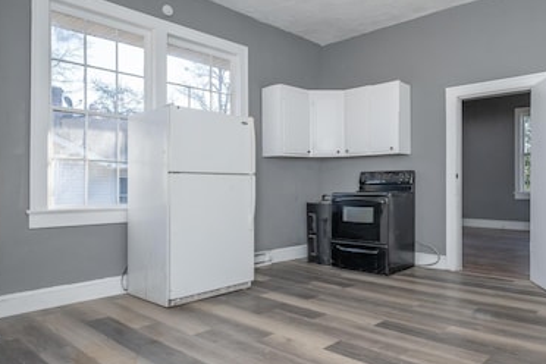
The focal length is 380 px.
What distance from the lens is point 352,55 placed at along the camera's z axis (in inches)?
177

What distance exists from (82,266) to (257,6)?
9.13 ft

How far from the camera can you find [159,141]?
9.59ft

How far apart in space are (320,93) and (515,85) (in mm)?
2041

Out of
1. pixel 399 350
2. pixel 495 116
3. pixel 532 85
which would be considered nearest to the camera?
pixel 399 350

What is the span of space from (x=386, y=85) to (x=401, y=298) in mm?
2175

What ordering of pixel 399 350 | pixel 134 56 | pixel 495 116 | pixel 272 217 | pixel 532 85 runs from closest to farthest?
pixel 399 350 → pixel 532 85 → pixel 134 56 → pixel 272 217 → pixel 495 116

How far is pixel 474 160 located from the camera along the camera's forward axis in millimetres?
7066

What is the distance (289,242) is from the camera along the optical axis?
176 inches

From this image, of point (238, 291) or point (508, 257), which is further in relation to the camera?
point (508, 257)

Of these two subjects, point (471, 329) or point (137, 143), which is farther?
point (137, 143)

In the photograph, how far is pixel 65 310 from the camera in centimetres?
294

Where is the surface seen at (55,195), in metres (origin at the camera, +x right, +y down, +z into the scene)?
(-1.52, 0.10, 3.11)

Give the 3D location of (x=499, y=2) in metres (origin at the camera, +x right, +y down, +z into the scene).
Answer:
(2.10, -1.67, 3.19)

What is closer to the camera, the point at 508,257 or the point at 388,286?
the point at 388,286

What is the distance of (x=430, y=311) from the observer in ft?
7.97

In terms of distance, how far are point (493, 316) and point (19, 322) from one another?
3.01 m

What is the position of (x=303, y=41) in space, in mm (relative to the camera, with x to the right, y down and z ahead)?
(409, -1729, 4689)

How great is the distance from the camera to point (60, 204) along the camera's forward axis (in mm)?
3129

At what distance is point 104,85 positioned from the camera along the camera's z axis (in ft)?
10.9

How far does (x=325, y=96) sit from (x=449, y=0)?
1.61m

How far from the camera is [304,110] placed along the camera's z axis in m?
4.28

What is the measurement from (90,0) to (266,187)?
2.24m
